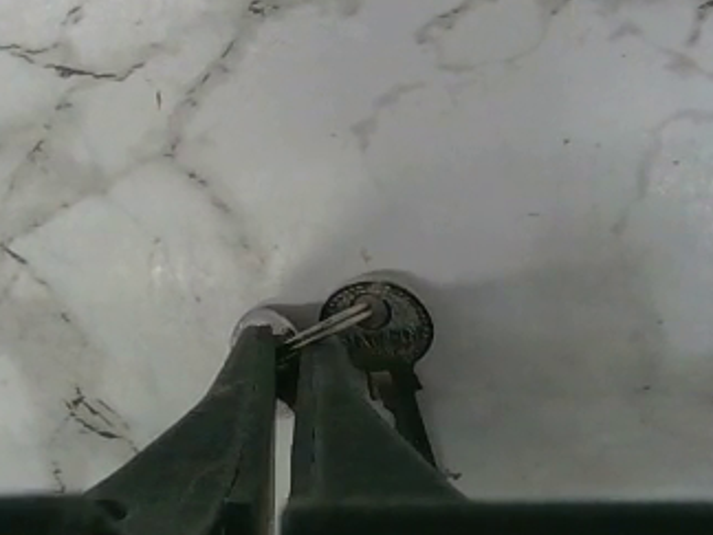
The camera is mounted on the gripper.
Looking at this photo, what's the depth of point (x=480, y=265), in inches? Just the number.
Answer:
5.7
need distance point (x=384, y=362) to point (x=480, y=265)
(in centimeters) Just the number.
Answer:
2.4
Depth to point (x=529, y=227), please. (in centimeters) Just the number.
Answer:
14.0
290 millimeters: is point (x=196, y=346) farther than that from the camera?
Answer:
nope
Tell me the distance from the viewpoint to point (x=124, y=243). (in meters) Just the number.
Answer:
0.157
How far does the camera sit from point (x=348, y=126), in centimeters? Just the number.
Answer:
14.1
